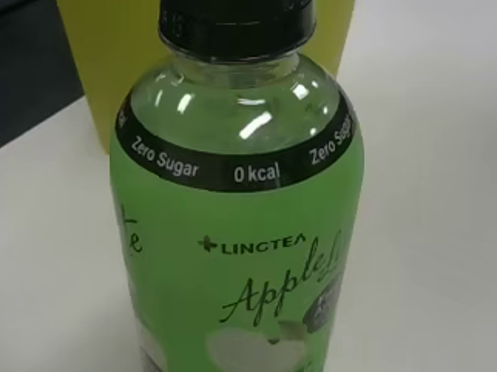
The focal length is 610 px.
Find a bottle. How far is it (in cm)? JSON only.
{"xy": [236, 189], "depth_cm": 12.4}
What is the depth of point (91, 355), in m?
0.29
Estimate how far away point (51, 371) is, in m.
0.29
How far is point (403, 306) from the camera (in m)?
0.30
